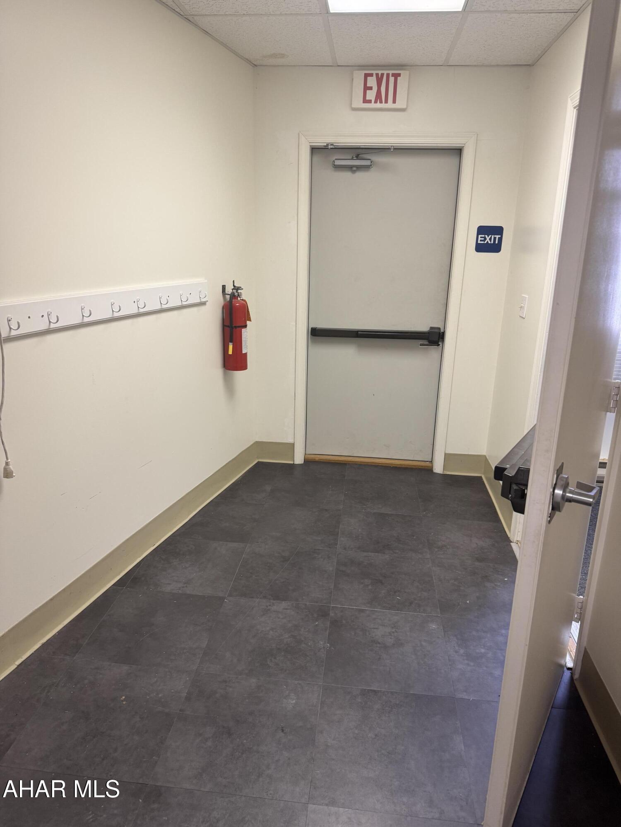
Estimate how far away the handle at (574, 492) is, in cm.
108.6
